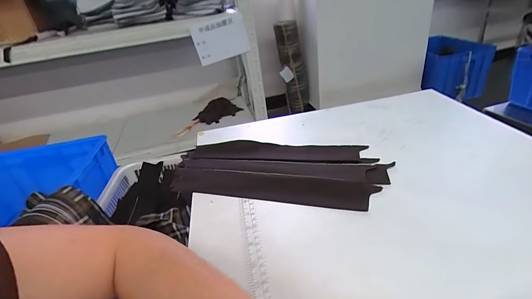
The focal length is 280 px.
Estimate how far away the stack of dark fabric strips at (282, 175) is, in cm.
44.5
